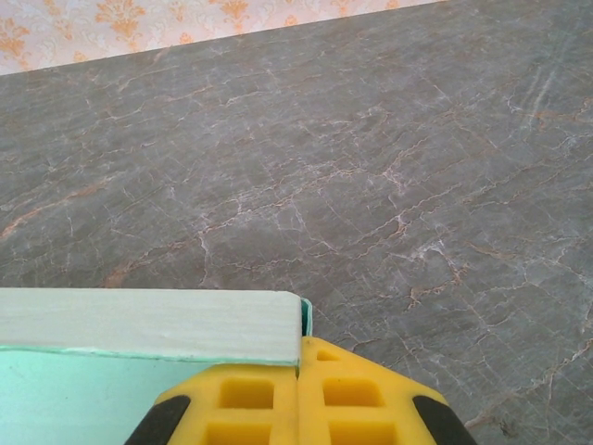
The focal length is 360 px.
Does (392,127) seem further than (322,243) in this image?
Yes

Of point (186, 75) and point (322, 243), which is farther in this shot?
point (186, 75)

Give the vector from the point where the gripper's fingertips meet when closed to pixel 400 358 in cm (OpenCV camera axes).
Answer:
(5.3, 3.9, 9.9)

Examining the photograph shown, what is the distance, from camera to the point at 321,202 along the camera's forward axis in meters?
0.268

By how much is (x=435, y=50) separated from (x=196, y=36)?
11.93 inches

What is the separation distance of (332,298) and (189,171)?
0.541 ft

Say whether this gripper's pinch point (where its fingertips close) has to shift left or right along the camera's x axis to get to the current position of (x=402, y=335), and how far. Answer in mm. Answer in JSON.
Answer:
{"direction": "right", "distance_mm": 56}

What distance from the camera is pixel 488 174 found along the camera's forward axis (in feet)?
0.887

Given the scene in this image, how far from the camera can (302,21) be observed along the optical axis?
1.593 feet

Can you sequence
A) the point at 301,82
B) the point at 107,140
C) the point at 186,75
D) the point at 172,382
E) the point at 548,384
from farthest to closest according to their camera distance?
the point at 186,75 > the point at 301,82 > the point at 107,140 > the point at 548,384 > the point at 172,382

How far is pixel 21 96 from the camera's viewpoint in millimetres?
413

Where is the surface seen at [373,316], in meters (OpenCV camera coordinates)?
(0.042, 0.056, 0.209)

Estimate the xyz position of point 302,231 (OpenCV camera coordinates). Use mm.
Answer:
(2, 8, 253)

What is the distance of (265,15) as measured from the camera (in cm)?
47.6

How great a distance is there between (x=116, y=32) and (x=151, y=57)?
63 millimetres

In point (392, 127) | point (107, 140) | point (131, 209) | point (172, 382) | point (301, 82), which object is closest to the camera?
point (172, 382)

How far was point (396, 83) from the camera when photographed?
359mm

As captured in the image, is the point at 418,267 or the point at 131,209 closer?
the point at 418,267

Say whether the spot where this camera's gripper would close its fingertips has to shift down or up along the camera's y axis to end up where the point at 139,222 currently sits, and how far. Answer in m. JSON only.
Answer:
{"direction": "up", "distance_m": 0.033}

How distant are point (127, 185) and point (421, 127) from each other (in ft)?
0.833

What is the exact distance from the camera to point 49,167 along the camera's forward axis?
1.064ft

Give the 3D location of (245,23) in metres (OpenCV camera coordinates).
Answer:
(-0.073, -0.260, 0.477)

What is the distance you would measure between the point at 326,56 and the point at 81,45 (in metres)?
0.320

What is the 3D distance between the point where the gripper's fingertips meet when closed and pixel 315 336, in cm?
11.5

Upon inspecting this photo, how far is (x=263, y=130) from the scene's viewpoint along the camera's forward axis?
0.330m

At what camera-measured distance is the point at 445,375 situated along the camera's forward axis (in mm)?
185

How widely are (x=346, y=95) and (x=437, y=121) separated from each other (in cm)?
9.3
